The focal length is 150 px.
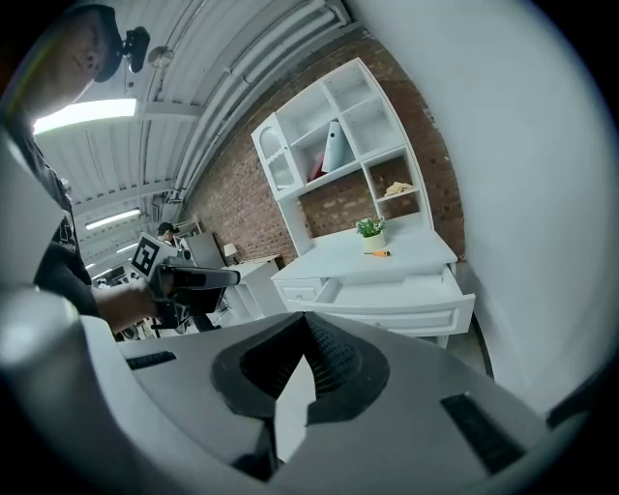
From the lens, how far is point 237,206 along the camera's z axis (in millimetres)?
1998

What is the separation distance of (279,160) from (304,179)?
0.268 meters

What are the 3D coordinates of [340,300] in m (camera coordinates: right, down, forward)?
(0.179, 0.293, 0.692)

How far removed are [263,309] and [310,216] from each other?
1.122 m

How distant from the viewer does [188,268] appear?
0.621 feet

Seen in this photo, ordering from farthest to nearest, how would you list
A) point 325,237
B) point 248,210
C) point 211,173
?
point 211,173 > point 248,210 > point 325,237

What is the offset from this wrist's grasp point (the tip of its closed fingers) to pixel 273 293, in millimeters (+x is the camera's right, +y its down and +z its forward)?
(-366, 545, 1514)

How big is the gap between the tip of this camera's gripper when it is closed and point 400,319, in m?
0.453

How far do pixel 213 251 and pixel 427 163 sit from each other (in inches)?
129.94

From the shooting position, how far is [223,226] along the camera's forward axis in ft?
7.779

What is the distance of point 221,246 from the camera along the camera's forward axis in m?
2.652

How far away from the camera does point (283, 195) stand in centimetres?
112.2

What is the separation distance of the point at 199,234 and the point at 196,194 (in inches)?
36.25

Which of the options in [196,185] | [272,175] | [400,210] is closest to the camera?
[400,210]

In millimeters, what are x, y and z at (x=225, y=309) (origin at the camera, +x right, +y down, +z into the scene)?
(-1509, 1291, 2426)

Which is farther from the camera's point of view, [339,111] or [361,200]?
[361,200]

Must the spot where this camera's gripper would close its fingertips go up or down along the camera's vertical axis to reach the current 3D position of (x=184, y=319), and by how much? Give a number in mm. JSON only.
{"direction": "down", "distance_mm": 80}

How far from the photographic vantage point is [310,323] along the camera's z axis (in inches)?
3.74

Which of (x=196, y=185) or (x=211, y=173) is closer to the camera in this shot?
(x=211, y=173)

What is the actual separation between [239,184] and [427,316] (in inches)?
87.09

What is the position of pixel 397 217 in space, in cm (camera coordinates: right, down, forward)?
(73.0, -19.7, 102.8)

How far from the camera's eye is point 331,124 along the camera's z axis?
2.499ft

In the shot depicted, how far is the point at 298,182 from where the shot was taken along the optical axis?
1.013 m

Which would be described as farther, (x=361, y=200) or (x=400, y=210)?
(x=361, y=200)

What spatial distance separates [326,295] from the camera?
0.704 m

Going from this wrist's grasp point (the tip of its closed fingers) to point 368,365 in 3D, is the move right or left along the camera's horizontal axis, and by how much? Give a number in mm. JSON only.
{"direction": "right", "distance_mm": 31}

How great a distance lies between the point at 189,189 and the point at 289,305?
3164 millimetres
